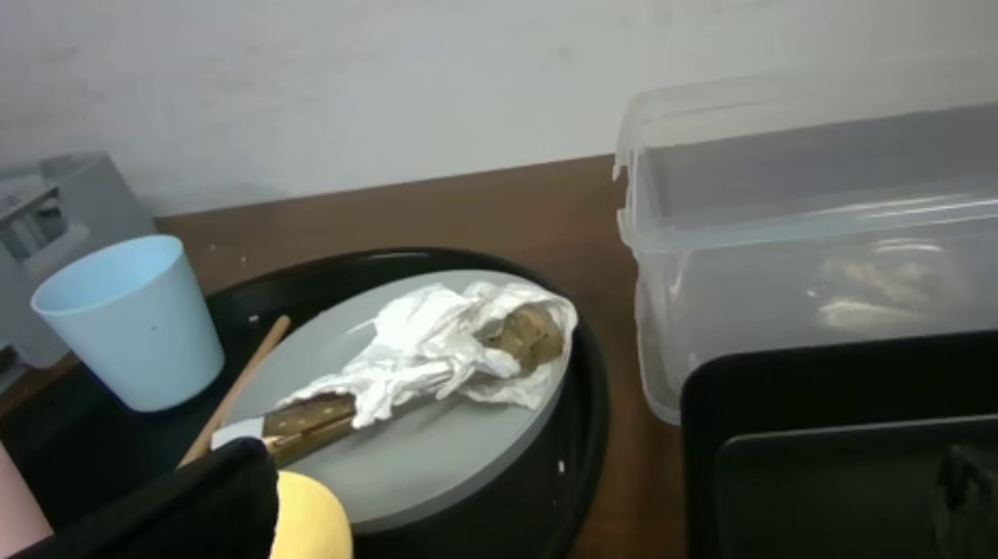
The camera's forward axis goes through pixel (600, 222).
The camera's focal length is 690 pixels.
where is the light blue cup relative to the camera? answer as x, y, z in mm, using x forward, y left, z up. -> (359, 251, -40)
